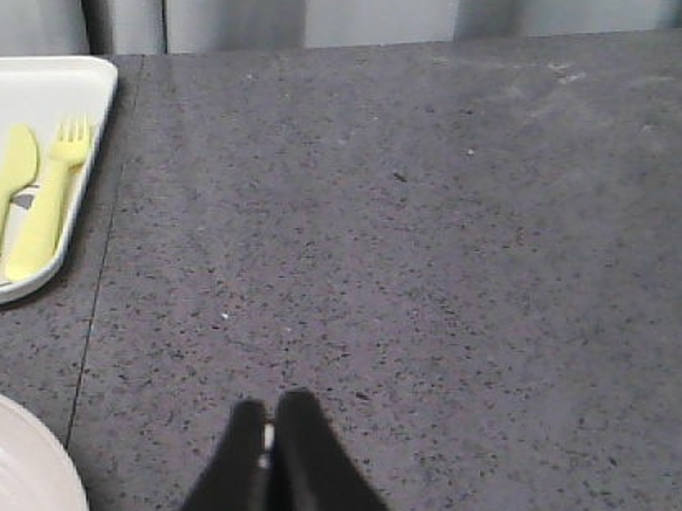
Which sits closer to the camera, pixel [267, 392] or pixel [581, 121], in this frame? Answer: pixel [267, 392]
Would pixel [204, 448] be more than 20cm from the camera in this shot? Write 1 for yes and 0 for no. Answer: 1
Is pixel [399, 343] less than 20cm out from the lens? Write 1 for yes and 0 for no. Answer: 0
